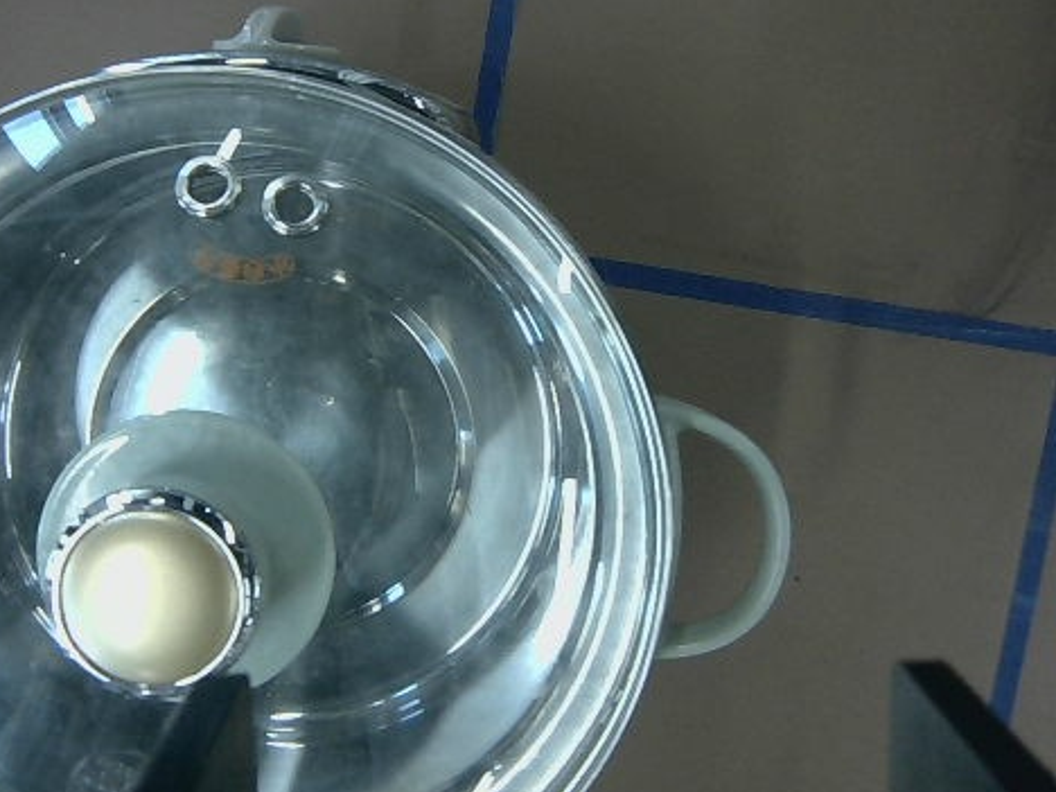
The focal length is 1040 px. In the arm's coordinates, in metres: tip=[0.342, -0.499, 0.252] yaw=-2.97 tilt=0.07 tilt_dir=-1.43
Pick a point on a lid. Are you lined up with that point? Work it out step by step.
Lid: pixel (206, 335)
Going straight down, the gripper lands at: (523, 469)
Gap right in the picture ≈ -0.105 m
Gap up in the picture ≈ 0.046 m
Picture right, in the arm's axes = (cos(yaw), sin(yaw)) = (cos(-2.97), sin(-2.97)) = (-0.985, -0.171)
Picture up, in the arm's axes = (-sin(yaw), cos(yaw)) = (0.171, -0.985)
Move = gap right × picture right + gap up × picture up = -0.105 × (-0.985, -0.171) + 0.046 × (0.171, -0.985) = (0.111, -0.027) m
Target = tip + move = (0.342, -0.499) + (0.111, -0.027) = (0.453, -0.526) m
Length of the move = √(0.111² + (-0.027)²) = 0.114 m
Lined up (within 0.02 m)? 0.114 ≥ 0.02, so no
